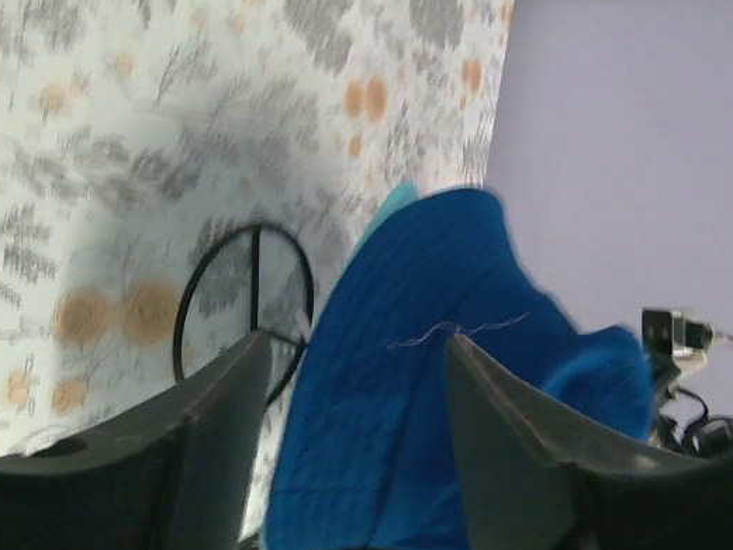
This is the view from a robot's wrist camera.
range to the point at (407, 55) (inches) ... 20.9
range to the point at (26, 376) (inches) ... 9.7
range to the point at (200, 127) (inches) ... 12.4
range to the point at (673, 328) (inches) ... 18.1
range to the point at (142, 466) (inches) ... 2.6
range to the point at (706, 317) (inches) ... 29.3
